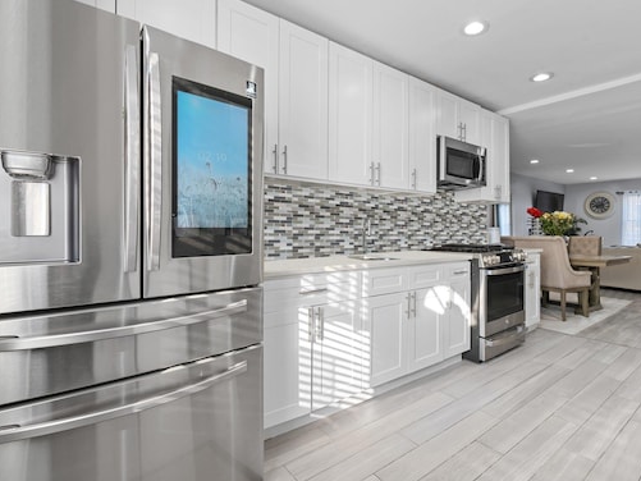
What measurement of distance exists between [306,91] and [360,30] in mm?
612

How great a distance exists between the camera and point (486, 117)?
3.71m

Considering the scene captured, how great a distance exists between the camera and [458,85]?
3.25 meters

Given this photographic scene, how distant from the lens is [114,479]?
1146 mm

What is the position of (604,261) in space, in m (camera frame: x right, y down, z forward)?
(3.56, 0.26, 4.21)

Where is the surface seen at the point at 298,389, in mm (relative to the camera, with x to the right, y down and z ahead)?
(-112, 802, 1925)

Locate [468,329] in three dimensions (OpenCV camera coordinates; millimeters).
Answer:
(1249, 742, 2898)

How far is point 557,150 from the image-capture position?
18.8 feet

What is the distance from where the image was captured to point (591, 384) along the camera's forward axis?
245 centimetres

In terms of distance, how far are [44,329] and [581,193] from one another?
1270 centimetres

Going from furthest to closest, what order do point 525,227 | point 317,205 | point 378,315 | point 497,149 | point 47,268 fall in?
point 525,227 → point 497,149 → point 317,205 → point 378,315 → point 47,268

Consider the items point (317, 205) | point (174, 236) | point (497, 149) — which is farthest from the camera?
point (497, 149)

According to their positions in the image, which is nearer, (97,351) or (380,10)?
(97,351)

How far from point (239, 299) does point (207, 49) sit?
3.15ft

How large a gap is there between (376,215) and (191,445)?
229 centimetres

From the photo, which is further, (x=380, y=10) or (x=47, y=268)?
(x=380, y=10)

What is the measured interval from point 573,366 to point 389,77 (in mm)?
2780

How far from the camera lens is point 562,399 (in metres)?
2.24

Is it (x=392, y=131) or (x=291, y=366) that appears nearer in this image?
(x=291, y=366)

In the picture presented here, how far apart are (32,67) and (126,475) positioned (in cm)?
124

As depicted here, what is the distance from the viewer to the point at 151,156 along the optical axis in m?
1.19

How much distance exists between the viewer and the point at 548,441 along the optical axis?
1.80 meters

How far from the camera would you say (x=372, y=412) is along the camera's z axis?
217 centimetres
